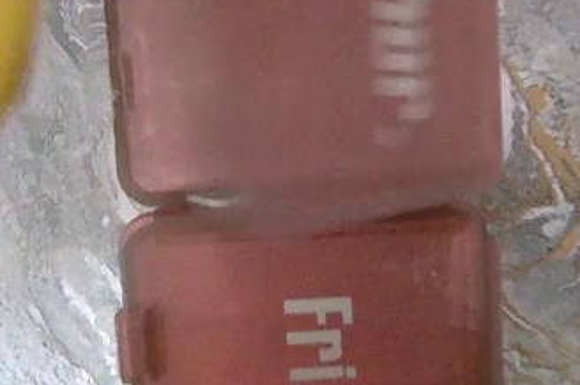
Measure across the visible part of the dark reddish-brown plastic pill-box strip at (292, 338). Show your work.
True span ≈ 4.0 cm
Opposite edges: (120, 342), (499, 335)
Apparent span = √((499 - 120)² + (342 - 335)²) = 379 px
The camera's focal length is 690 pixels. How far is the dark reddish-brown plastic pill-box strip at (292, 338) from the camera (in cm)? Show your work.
Depth = focal length · true span / apparent span = 690 · 4.0 / 379 = 7.3 cm
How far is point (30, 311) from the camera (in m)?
0.17
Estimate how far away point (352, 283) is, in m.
0.07
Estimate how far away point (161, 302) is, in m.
0.07
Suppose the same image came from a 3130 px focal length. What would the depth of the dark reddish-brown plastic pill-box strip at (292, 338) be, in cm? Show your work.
Depth = focal length · true span / apparent span = 3130 · 4.0 / 379 = 33.0 cm
